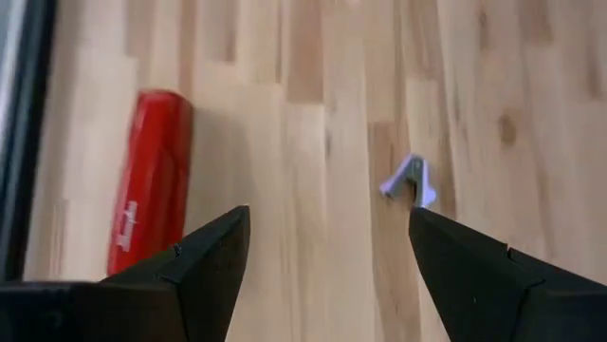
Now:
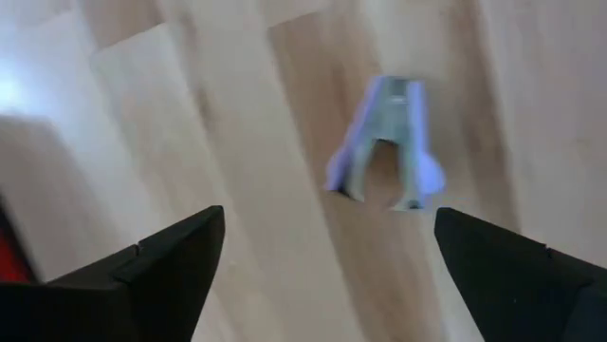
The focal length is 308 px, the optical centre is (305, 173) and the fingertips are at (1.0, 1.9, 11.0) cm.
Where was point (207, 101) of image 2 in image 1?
[331, 143]
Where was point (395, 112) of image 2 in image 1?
[416, 169]
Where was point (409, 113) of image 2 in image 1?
[422, 171]
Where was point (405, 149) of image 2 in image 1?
[419, 184]
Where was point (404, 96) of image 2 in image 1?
[420, 165]
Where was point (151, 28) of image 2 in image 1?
[317, 104]
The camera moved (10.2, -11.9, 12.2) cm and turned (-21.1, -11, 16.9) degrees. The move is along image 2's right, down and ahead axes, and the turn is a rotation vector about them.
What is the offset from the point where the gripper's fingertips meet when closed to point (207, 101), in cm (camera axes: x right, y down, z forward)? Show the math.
Match in image 1: (331, 143)
Lens distortion: small
With the camera's turn undone = (331, 143) rotated by (21.1, 11, -16.9) degrees = (369, -1)
Parallax in x = 369 - 207 = 162 px
Pixels from centre = 369 - 305 = 64 px
Depth = (focal length * move right - pixels from centre * move ahead) / parallax = (308 * 10.2 - 64 * 12.2) / 162 = (3141.6 - 780.8) / 162 = 2360.8 / 162 = 14.6 cm
Right of the camera = (x - centre x) * depth / focal length = (207 - 305) * 14.6 / 308 = -4.6 cm
Down from the camera = (y - centre y) * depth / focal length = (101 - 173) * 14.6 / 308 = -3.4 cm
From the fingertips = (right, down, depth) - fingertips = (-4.6, -3.4, 14.6) - (1.0, 1.9, 11.0) = (-5.6, -5.3, 3.6) cm
Would closing now pinch that exact spot? no
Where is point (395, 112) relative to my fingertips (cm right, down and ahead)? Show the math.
Match in image 1: (416, 169)
Lens distortion: small
With the camera's turn undone = (416, 169) rotated by (21.1, 11, -16.9) degrees = (478, -6)
Parallax in y = -6 - 112 = -118 px
Pixels from centre = -6 - 173 = -179 px
Depth = (focal length * move down - pixels from centre * move ahead) / parallax = (308 * (-11.9) - (-179) * 12.2) / (-118) = (-3665.2 - (-2183.8)) / (-118) = -1481.4 / (-118) = 12.6 cm
Right of the camera = (x - centre x) * depth / focal length = (395 - 305) * 12.6 / 308 = 3.7 cm
Down from the camera = (y - centre y) * depth / focal length = (112 - 173) * 12.6 / 308 = -2.5 cm
From the fingertips = (right, down, depth) - fingertips = (3.7, -2.5, 12.6) - (1.0, 1.9, 11.0) = (2.7, -4.4, 1.6) cm
Would closing now pinch that exact spot? no
